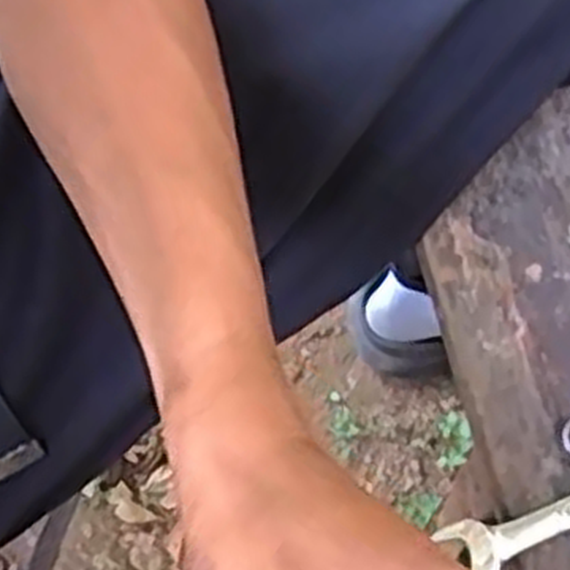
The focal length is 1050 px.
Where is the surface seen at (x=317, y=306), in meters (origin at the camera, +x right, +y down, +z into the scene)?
(0.015, 0.009, 0.457)

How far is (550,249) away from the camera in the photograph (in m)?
0.45

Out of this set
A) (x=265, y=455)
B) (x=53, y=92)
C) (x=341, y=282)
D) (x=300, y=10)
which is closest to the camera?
(x=265, y=455)

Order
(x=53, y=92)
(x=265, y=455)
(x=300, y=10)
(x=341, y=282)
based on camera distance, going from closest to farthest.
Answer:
1. (x=265, y=455)
2. (x=53, y=92)
3. (x=300, y=10)
4. (x=341, y=282)

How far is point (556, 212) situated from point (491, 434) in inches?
4.12

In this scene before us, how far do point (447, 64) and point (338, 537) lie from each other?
19.6cm

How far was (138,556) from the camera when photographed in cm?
83.2

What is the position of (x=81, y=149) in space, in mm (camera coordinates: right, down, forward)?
(-65, -44, 348)

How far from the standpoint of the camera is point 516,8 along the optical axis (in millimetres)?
375

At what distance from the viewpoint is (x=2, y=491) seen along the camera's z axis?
1.513 feet

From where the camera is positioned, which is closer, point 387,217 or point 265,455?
point 265,455

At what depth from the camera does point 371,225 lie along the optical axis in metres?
0.43

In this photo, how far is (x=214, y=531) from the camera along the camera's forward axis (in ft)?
0.89

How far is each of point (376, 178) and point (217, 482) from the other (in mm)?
174

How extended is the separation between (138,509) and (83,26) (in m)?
0.56

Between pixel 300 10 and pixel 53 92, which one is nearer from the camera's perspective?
pixel 53 92

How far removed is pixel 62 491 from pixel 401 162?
20.9 centimetres

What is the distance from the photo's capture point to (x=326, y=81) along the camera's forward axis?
1.301 feet

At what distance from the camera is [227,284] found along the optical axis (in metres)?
0.31

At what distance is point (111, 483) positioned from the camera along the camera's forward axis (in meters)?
0.85

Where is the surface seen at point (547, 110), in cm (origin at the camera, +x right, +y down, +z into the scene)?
(11.9, -7.9, 46.8)

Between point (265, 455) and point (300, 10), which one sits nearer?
point (265, 455)
